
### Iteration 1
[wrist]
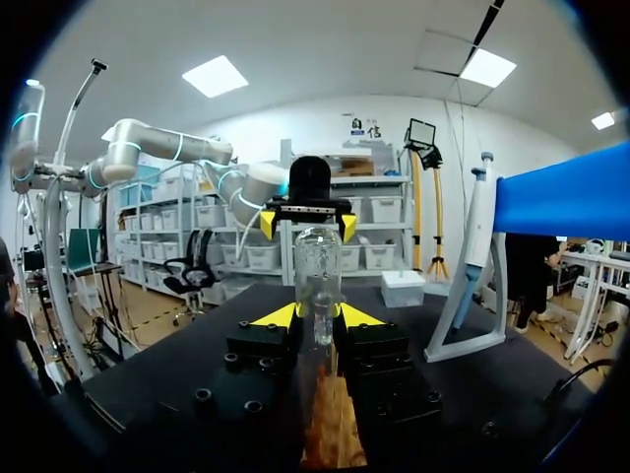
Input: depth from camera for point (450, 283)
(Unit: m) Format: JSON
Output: {"result_m": 0.49}

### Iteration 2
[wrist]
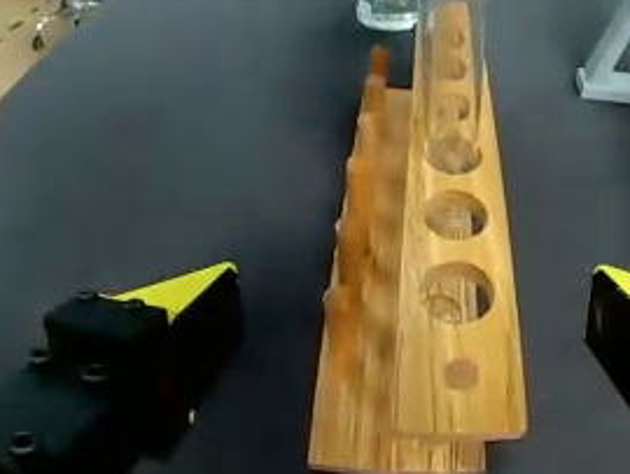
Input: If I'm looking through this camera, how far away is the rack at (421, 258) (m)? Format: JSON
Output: {"result_m": 0.15}
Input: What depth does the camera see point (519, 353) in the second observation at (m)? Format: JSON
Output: {"result_m": 0.13}

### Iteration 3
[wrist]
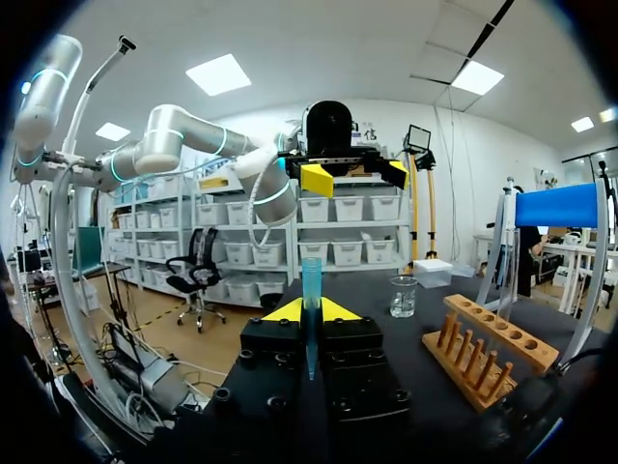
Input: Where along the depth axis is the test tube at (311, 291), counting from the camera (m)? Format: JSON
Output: {"result_m": 0.11}

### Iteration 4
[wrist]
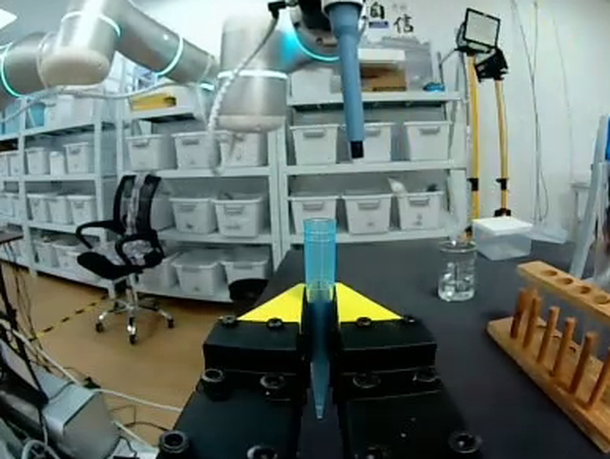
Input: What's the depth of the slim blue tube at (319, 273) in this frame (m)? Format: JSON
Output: {"result_m": 0.11}
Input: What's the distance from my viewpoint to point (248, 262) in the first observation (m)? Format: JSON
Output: {"result_m": 2.00}
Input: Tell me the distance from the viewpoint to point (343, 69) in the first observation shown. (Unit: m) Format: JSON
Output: {"result_m": 1.75}
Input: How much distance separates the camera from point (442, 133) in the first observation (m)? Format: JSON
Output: {"result_m": 2.08}
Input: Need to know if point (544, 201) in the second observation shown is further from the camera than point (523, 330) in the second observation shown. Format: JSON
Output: {"result": true}
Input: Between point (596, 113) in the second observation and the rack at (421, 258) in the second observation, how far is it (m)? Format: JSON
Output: {"result_m": 0.25}
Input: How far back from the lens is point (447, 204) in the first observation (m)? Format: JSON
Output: {"result_m": 2.09}
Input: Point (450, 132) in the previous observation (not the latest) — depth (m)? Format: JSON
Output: {"result_m": 2.21}
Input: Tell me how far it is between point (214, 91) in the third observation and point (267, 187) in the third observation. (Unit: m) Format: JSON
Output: {"result_m": 2.42}
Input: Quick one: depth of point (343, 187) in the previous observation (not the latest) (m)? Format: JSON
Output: {"result_m": 2.28}
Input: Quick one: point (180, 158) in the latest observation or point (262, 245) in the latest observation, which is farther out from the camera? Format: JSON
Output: {"result": "point (262, 245) in the latest observation"}
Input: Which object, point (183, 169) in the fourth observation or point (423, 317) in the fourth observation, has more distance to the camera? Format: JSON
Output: {"result": "point (183, 169) in the fourth observation"}
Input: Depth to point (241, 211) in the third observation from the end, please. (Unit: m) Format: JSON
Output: {"result_m": 0.28}
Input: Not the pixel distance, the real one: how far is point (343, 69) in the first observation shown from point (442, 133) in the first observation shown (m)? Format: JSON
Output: {"result_m": 1.43}
